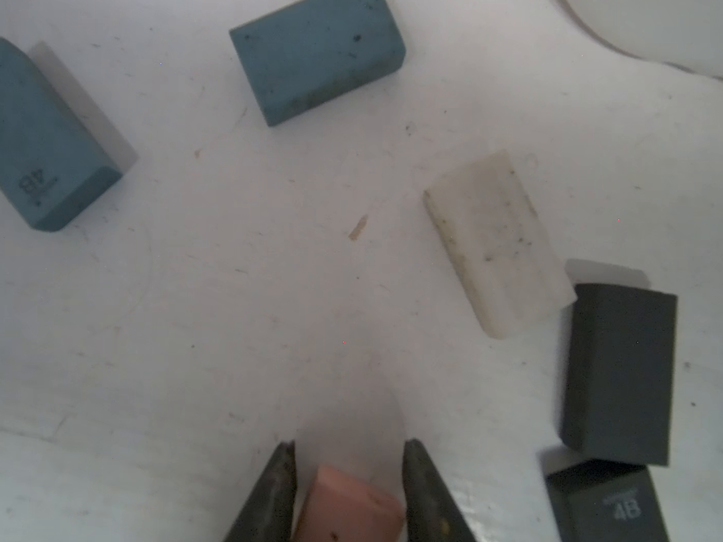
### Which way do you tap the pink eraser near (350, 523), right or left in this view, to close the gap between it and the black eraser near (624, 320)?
right

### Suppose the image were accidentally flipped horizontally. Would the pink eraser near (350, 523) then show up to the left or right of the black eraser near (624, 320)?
right

